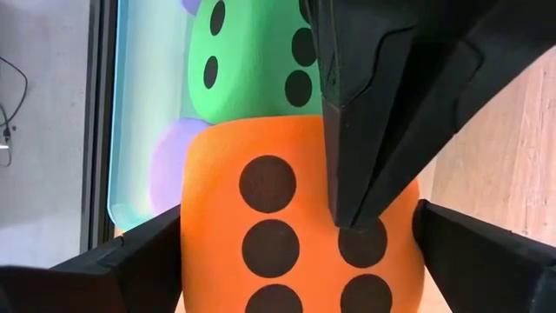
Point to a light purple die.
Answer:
[168,165]

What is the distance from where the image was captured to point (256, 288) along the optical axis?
84 mm

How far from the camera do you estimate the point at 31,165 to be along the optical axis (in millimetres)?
1510

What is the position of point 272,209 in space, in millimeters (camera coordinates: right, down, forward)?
(-2, 15, 86)

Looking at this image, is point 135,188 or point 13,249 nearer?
point 135,188

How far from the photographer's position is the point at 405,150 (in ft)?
0.231

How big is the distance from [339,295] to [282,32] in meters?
0.093

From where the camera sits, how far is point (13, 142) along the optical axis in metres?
1.547

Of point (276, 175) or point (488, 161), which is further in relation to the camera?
point (488, 161)

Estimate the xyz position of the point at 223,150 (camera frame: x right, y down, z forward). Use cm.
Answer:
(-1.7, -0.3, 8.6)

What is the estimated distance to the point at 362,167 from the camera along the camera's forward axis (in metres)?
0.075

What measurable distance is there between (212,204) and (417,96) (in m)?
0.062

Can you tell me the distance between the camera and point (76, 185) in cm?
142.0

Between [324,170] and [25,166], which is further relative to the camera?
[25,166]

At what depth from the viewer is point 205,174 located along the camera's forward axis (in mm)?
85

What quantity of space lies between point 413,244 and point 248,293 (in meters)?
0.055

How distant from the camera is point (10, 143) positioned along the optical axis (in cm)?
155.6

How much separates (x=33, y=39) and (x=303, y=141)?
2007 mm
